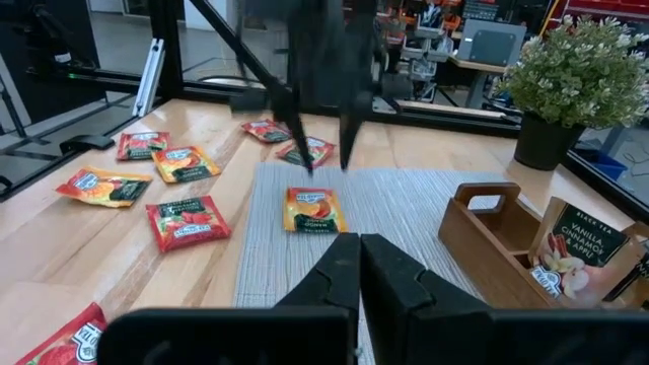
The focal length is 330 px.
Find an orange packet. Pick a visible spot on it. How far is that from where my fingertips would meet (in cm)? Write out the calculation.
Where the fingertips would meet: pixel (358, 239), depth: about 10.9 cm
Orange packet: pixel (311, 211), depth: about 35.8 cm
Forward = object depth - fingertip depth = 35.8 - 10.9 = 24.9 cm
Right of the fingertips: about -2.7 cm
Down from the fingertips: about 1.2 cm
Distance = sqrt(forward^2 + right^2 + down^2) = sqrt(24.9^2 + (-2.7)^2 + 1.2^2) = 25.1 cm
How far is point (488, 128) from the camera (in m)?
0.641
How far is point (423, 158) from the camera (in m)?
0.522
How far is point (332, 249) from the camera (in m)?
0.087
